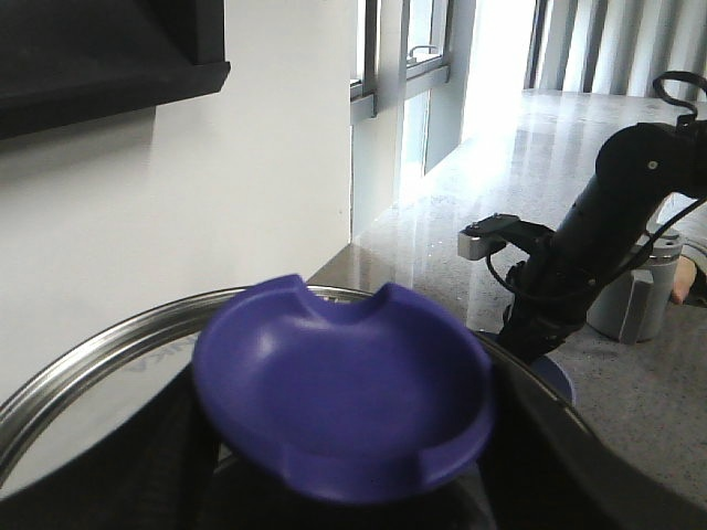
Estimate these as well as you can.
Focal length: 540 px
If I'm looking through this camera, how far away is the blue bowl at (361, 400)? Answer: Maybe 11.0 centimeters.
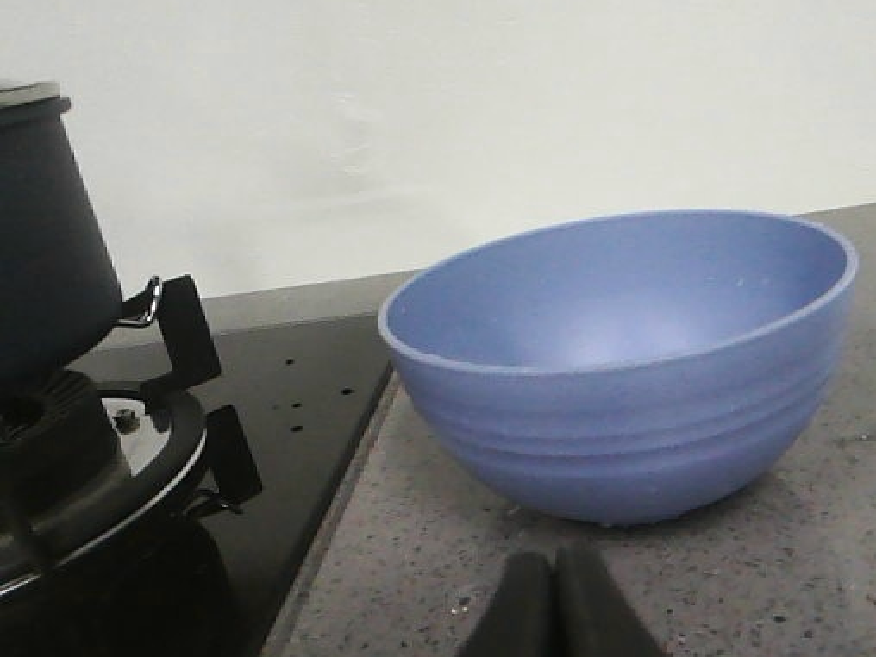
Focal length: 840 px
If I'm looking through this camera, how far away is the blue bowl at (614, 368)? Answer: Maybe 20.8 centimeters.
